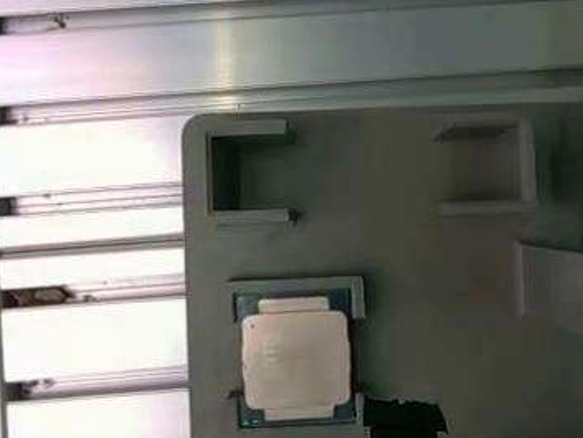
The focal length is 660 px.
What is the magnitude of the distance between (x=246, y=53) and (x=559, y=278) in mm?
161

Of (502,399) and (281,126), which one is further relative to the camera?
(502,399)

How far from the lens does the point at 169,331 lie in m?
0.292

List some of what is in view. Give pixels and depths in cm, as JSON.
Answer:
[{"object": "cpu", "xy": [294, 356], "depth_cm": 26.8}]

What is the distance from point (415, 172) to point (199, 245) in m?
0.097

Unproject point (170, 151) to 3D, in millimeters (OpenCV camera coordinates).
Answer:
(-52, -30, 290)

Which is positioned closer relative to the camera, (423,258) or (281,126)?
(281,126)

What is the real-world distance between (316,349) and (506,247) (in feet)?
0.301

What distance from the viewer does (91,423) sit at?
29.6 centimetres

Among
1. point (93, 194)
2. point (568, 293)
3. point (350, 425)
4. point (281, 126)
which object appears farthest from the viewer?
point (93, 194)

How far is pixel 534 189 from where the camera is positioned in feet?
0.778

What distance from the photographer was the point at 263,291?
0.272 m

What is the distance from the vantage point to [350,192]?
0.917 ft

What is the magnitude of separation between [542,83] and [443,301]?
107mm

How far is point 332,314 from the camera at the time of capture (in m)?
0.267

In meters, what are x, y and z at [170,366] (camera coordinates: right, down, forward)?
(-0.051, 0.063, 0.293)

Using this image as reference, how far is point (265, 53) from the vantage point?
287 millimetres

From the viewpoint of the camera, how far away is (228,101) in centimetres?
29.0
